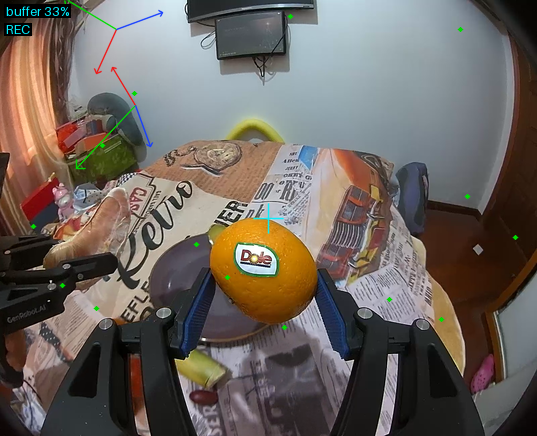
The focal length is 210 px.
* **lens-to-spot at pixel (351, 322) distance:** 68 mm
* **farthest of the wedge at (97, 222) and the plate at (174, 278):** The plate
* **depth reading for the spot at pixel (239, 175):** 486 mm
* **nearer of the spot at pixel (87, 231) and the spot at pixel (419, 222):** The spot at pixel (87, 231)
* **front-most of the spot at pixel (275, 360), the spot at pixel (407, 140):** The spot at pixel (275, 360)
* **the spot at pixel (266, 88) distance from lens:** 1024 mm
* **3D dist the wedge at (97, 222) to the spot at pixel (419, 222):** 1416 mm
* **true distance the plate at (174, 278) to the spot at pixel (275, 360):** 173 mm
